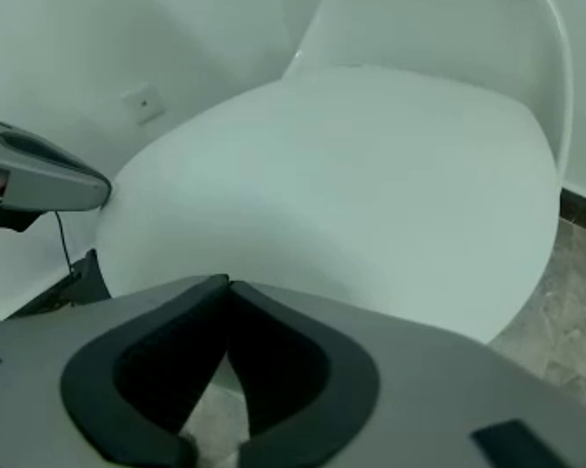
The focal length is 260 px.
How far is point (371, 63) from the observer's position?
329 millimetres

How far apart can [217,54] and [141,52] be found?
0.214 m

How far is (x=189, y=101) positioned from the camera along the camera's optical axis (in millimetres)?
584

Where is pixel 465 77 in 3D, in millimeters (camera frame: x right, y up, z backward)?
(222, 172, -263)

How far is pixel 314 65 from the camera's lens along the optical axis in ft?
1.204

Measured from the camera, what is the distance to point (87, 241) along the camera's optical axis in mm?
600

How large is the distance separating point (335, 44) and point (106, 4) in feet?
1.615

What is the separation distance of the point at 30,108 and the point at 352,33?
651mm

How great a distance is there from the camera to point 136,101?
48.6 cm

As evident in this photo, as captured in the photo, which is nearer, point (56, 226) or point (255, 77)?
point (56, 226)

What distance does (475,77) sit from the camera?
25.4cm

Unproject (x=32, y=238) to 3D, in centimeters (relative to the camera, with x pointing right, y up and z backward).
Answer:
(-65.3, -6.3, -49.0)

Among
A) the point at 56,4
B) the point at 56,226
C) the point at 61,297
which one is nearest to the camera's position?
the point at 56,4

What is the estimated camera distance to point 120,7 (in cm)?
33.5

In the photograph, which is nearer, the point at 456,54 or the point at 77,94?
the point at 456,54

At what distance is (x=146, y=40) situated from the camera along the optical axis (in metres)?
0.419

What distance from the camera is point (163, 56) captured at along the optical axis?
1.540 feet

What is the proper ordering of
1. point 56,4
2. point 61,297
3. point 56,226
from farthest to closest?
point 61,297 > point 56,226 > point 56,4

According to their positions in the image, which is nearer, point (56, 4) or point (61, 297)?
point (56, 4)

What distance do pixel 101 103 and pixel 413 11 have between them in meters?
0.628

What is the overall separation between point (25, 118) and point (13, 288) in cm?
51.1

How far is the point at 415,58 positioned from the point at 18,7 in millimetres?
718

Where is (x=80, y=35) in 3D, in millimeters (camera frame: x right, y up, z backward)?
(-432, 382, -317)
